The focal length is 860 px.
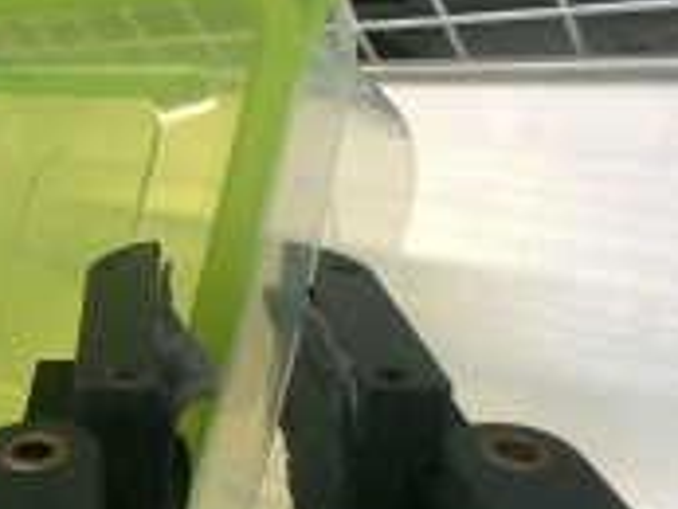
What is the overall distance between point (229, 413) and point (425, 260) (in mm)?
92

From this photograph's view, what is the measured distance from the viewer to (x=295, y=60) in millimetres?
89

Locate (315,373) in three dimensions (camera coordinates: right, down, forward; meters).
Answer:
(-0.003, 0.012, 0.087)

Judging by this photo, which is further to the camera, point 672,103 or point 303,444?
point 672,103

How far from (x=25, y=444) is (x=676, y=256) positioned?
121 millimetres

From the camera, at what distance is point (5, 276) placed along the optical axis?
0.588 feet

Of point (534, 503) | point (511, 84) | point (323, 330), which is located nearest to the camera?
point (534, 503)

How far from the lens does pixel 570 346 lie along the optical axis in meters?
0.15

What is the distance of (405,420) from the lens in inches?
3.01

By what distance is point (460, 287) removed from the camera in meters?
0.17

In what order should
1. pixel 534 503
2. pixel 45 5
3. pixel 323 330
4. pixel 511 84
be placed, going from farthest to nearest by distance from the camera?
pixel 511 84 > pixel 45 5 > pixel 323 330 > pixel 534 503

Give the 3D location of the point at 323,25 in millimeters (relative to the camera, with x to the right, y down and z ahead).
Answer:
(-2, -24, 90)

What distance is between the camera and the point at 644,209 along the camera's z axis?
16.3 cm

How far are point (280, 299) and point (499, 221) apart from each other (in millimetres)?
91

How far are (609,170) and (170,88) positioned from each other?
0.08 metres

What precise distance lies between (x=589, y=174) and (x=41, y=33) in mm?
110

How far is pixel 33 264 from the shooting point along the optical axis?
0.582 feet

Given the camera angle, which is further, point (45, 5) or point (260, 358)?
point (45, 5)

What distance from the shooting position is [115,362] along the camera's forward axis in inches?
2.94

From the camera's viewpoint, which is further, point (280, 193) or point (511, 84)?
point (511, 84)

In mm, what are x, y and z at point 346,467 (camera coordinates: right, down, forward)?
(0, 19, 77)

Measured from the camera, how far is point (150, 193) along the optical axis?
6.48 inches

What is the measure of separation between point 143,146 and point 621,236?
3.48 inches
